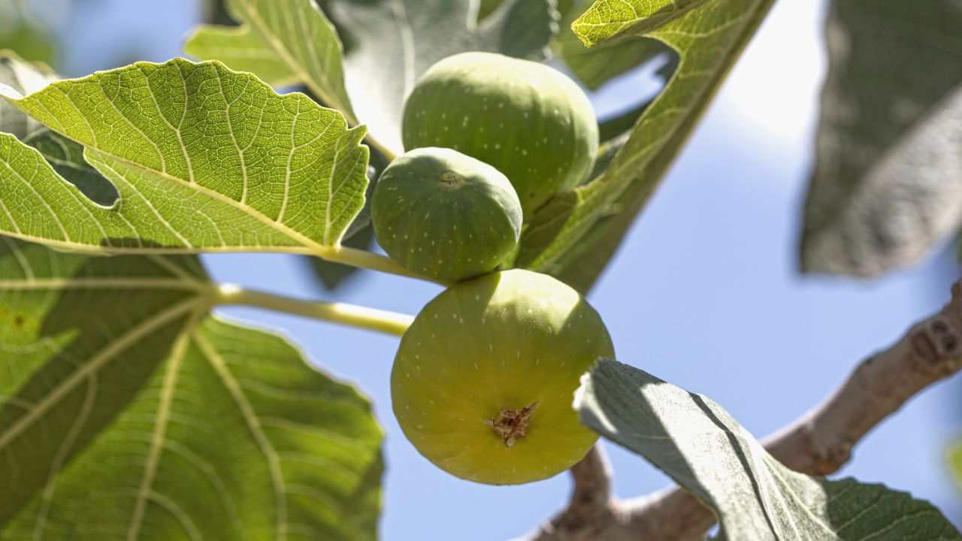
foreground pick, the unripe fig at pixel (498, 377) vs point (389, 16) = The unripe fig at pixel (498, 377)
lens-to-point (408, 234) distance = 337 mm
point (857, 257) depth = 438 mm
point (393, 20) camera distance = 467 mm
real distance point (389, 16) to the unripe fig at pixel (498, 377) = 171 mm
